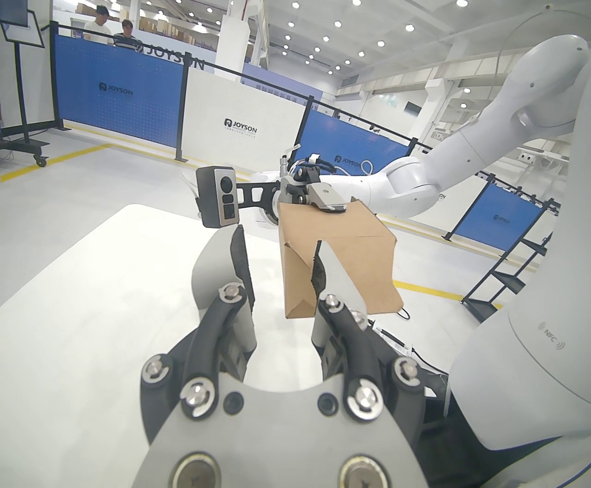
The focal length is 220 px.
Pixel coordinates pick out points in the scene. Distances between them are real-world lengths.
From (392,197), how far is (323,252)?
1.185 feet

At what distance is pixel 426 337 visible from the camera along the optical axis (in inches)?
57.84

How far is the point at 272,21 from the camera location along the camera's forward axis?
188.31 inches

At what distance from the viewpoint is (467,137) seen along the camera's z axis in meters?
0.370

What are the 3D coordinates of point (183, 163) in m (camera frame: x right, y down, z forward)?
(-1.273, -1.084, 2.788)

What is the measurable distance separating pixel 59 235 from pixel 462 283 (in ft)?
11.497

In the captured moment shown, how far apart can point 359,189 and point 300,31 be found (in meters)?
6.814

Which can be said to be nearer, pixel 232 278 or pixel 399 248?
pixel 232 278

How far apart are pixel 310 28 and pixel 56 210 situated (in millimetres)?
6187

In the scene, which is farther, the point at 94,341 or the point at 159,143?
the point at 159,143

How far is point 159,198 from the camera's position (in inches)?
75.34

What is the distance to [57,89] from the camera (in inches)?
92.01

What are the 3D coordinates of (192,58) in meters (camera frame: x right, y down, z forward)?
(-0.983, -2.060, 2.288)

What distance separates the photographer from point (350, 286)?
10.1cm

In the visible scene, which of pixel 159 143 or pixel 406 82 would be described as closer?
pixel 159 143

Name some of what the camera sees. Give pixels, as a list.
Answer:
- white torso (517, 393)

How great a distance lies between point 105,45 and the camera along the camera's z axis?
7.060 feet

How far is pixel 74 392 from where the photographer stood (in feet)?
0.791
